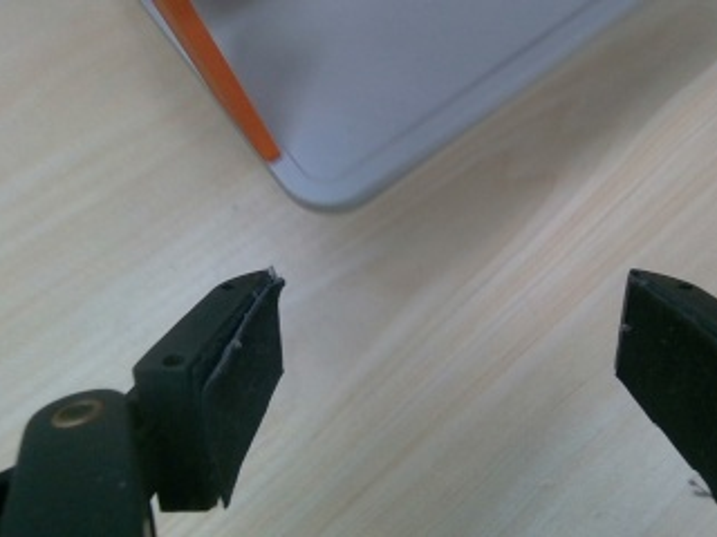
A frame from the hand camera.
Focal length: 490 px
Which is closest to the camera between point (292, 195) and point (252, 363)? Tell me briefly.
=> Closer: point (252, 363)
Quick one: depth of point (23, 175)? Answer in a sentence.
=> Point (23, 175) sits about 206 mm away.
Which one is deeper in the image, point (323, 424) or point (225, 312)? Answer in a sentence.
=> I think point (323, 424).
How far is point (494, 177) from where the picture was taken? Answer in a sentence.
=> The camera is 207 mm from point (494, 177).
